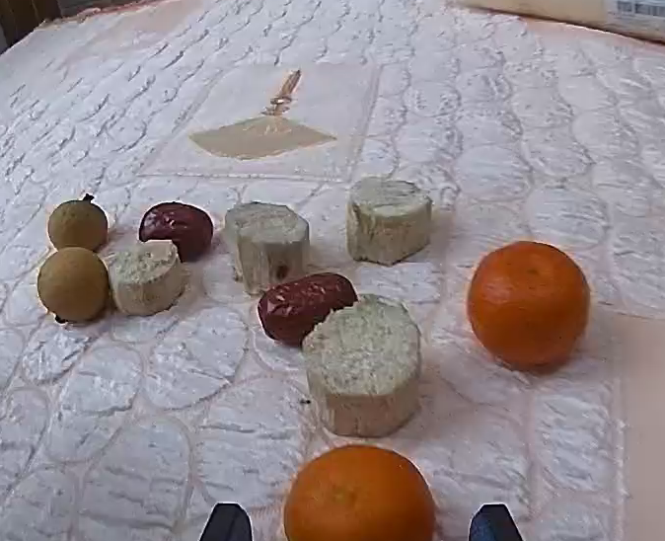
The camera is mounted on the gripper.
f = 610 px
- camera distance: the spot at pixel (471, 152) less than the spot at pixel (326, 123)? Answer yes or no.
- yes
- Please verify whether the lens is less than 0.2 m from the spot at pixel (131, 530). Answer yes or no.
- yes
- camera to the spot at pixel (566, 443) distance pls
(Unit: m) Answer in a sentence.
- Seen from the camera, the spot at pixel (566, 443) lies at a depth of 0.140 m.
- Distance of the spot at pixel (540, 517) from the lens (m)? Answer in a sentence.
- By my estimate, the spot at pixel (540, 517) is 0.126 m from the camera.
